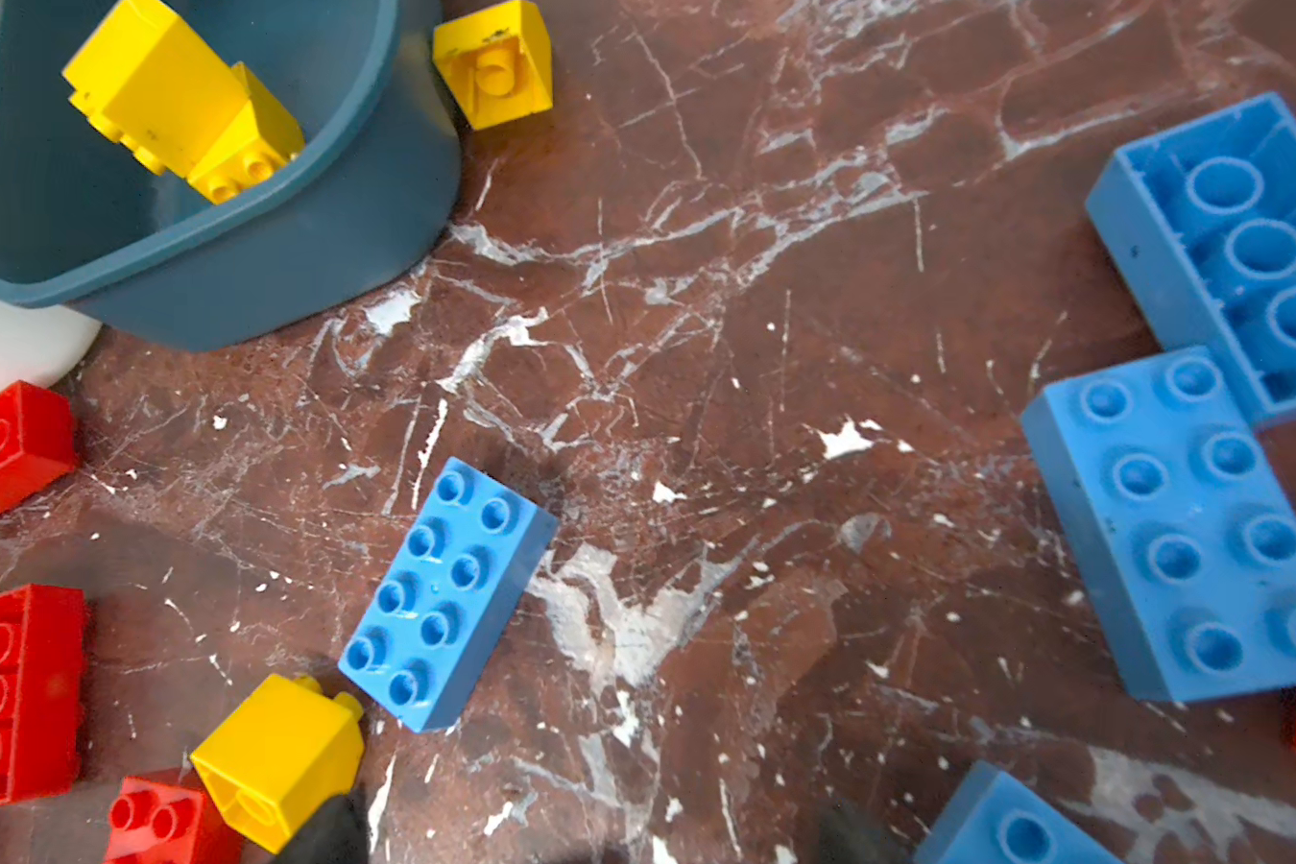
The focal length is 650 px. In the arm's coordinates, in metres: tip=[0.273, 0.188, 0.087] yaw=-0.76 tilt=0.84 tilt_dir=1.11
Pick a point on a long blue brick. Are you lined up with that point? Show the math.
Long blue brick: pixel (1209, 586)
Spot straight below the gripper: (672, 768)
Gap right in the image ≈ 0.111 m
Gap up in the image ≈ 0.035 m
Image right, in the arm's axes = (cos(yaw), sin(yaw)) = (cos(-0.76), sin(-0.76)) = (0.725, -0.689)
Image up, in the arm's axes = (-sin(yaw), cos(yaw)) = (0.689, 0.725)
Move = gap right * image right + gap up * image up = 0.111 * (0.725, -0.689) + 0.035 * (0.689, 0.725) = (0.105, -0.051) m
Goal = tip + move = (0.273, 0.188) + (0.105, -0.051) = (0.378, 0.137) m
Distance to move = sqrt(0.105^2 + (-0.051)^2) = 0.117 m
Lined up (within 0.02 m)? 0.117 >= 0.02, so no
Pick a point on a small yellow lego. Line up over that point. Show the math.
Small yellow lego: pixel (492, 50)
Spot straight below the gripper: (672, 768)
Gap right in the image ≈ -0.045 m
Gap up in the image ≈ 0.208 m
Image right, in the arm's axes = (cos(yaw), sin(yaw)) = (cos(-0.76), sin(-0.76)) = (0.725, -0.689)
Image up, in the arm's axes = (-sin(yaw), cos(yaw)) = (0.689, 0.725)
Move = gap right * image right + gap up * image up = -0.045 * (0.725, -0.689) + 0.208 * (0.689, 0.725) = (0.111, 0.182) m
Goal = tip + move = (0.273, 0.188) + (0.111, 0.182) = (0.384, 0.370) m
Distance to move = sqrt(0.111^2 + 0.182^2) = 0.213 m
Lined up before the move (within 0.02 m)? 0.213 >= 0.02, so no
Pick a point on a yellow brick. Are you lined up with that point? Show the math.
Yellow brick: pixel (158, 94)
Spot straight below the gripper: (672, 768)
Gap right in the image ≈ -0.152 m
Gap up in the image ≈ 0.196 m
Image right, in the arm's axes = (cos(yaw), sin(yaw)) = (cos(-0.76), sin(-0.76)) = (0.725, -0.689)
Image up, in the arm's axes = (-sin(yaw), cos(yaw)) = (0.689, 0.725)
Move = gap right * image right + gap up * image up = -0.152 * (0.725, -0.689) + 0.196 * (0.689, 0.725) = (0.025, 0.247) m
Goal = tip + move = (0.273, 0.188) + (0.025, 0.247) = (0.298, 0.435) m
Distance to move = sqrt(0.025^2 + 0.247^2) = 0.248 m
Lined up (within 0.02 m)? 0.248 >= 0.02, so no
